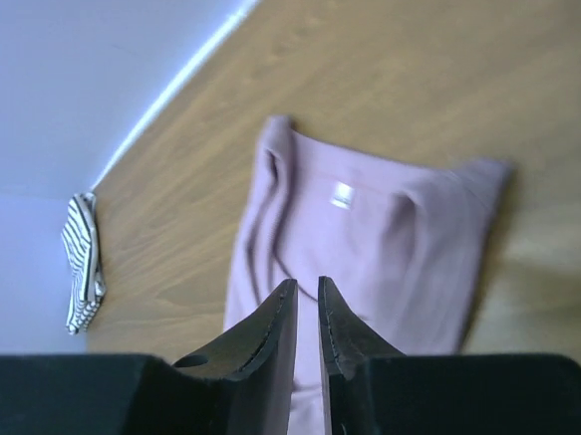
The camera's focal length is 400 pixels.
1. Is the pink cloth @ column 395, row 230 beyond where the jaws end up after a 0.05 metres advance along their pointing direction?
yes
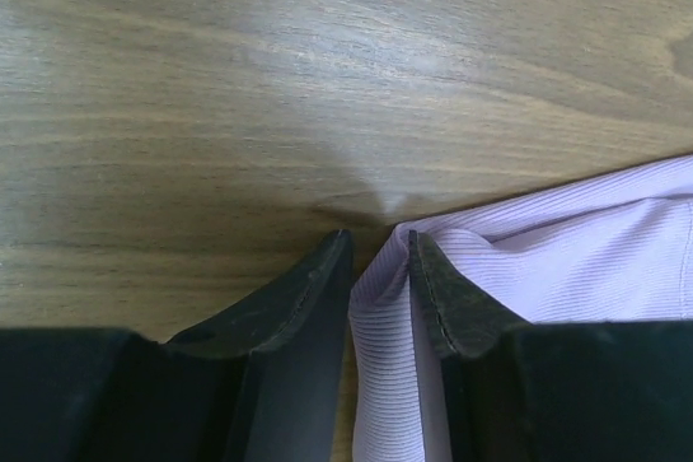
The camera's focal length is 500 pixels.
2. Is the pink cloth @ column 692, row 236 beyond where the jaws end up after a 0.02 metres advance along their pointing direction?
yes
